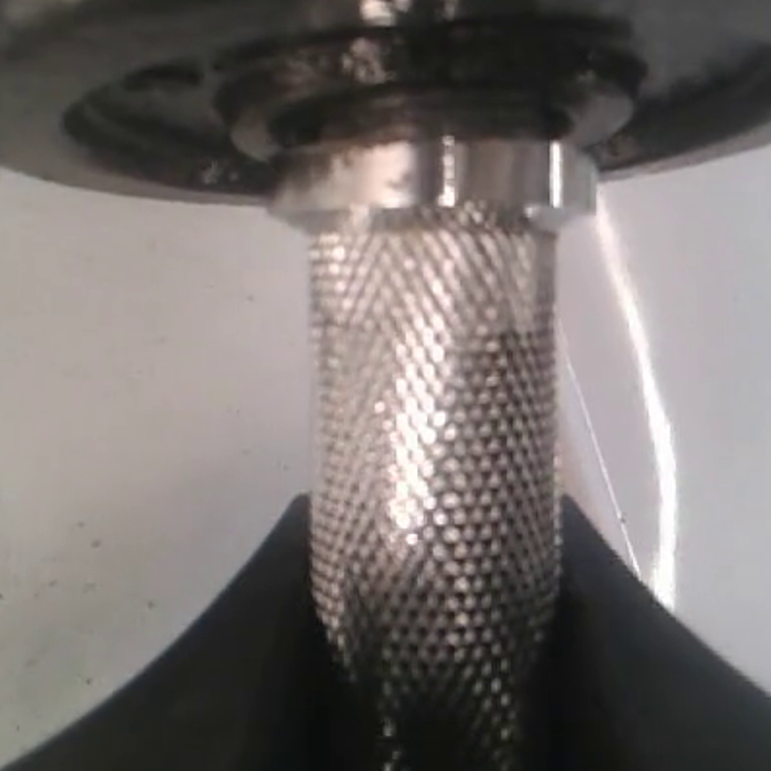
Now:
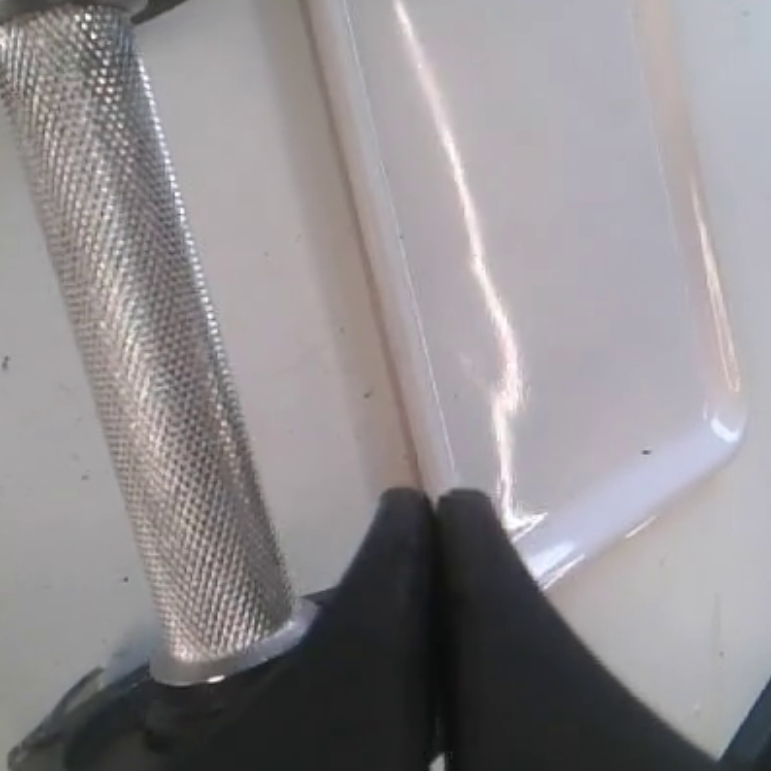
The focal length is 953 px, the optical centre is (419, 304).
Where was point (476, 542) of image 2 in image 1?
on the gripper
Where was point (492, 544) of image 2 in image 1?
on the gripper
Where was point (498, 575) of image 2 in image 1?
on the gripper
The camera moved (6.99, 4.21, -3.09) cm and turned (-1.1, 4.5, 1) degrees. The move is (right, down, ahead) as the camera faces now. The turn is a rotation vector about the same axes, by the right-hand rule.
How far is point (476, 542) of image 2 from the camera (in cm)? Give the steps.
Same point in image 1: it moves with the camera, so can't triangulate
Estimated depth ≈ 9.9 cm
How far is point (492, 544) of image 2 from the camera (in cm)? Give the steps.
Same point in image 1: it moves with the camera, so can't triangulate
Estimated depth ≈ 10.0 cm
